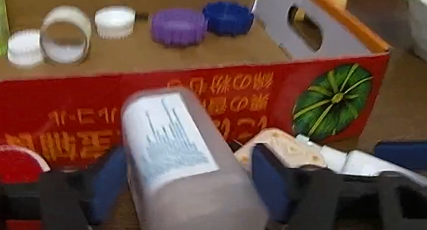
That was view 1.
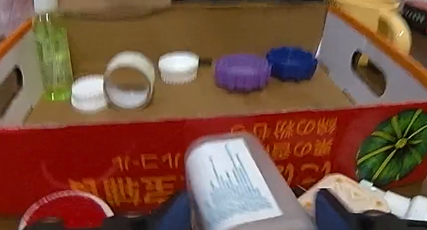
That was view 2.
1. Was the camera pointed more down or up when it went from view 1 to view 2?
Up
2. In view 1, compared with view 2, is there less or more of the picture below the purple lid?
More
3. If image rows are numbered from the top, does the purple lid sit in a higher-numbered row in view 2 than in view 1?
Yes
